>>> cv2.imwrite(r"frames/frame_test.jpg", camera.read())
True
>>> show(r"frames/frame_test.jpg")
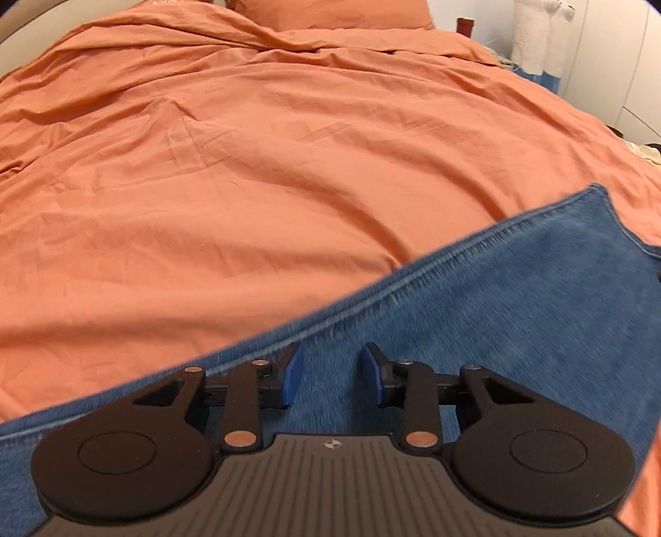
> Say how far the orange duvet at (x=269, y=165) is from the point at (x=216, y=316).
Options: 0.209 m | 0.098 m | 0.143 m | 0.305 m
0.143 m
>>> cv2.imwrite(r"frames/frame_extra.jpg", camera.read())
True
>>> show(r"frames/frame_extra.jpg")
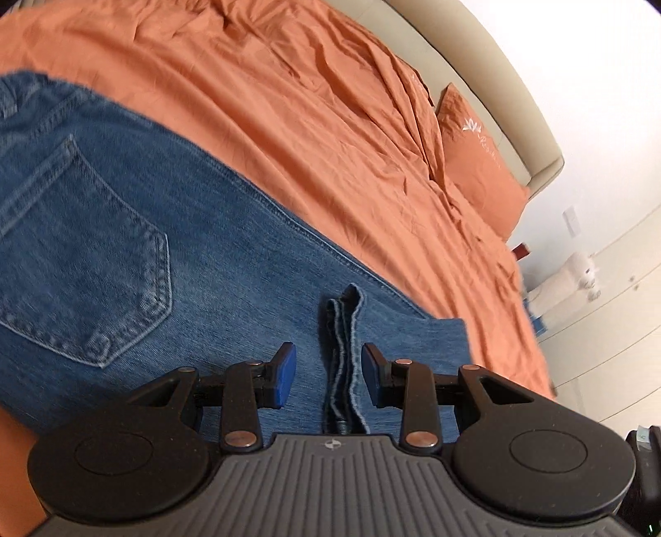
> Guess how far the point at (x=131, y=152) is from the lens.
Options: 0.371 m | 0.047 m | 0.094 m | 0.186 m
0.186 m
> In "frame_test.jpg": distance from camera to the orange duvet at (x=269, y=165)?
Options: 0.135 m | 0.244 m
0.244 m
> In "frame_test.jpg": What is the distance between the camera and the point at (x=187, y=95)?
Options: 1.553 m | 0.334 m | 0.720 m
0.334 m
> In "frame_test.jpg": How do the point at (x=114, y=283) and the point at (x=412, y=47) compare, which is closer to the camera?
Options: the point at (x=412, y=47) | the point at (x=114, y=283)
the point at (x=114, y=283)
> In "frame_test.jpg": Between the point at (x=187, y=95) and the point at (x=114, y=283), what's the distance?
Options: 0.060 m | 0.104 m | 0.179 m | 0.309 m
0.309 m
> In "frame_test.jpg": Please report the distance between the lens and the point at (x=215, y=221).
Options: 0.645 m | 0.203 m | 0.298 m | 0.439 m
0.203 m
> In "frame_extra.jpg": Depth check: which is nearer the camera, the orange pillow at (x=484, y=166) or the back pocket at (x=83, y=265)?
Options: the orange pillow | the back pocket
the back pocket
